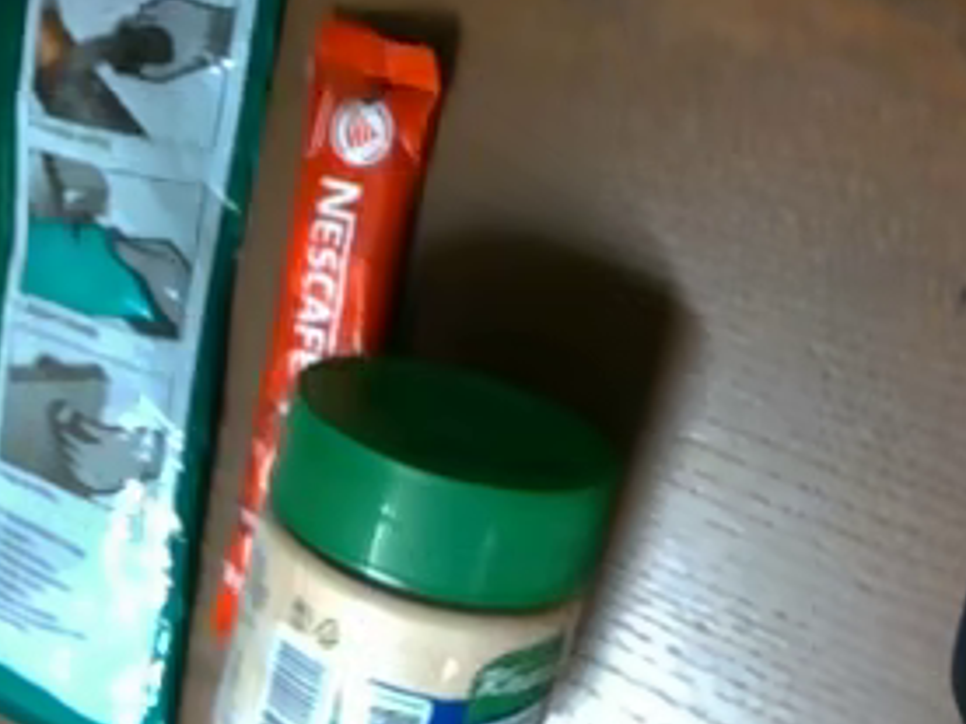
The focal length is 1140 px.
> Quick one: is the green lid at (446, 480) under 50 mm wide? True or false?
False
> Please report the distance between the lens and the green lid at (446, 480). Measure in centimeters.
The camera is 19.5 cm from the green lid at (446, 480).
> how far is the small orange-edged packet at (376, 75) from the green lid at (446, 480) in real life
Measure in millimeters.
I get 98 mm.
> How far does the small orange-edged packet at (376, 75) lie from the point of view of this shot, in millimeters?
251 mm, roughly.
